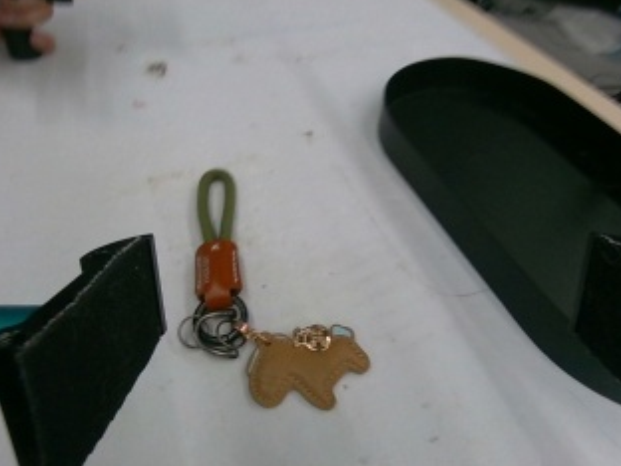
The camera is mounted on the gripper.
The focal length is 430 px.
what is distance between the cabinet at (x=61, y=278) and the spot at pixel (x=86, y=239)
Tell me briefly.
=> There isn't a cabinet in this view.
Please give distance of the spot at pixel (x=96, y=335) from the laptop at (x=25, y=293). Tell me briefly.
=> I can't see the laptop here.
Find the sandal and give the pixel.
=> The camera can't see the sandal from here.
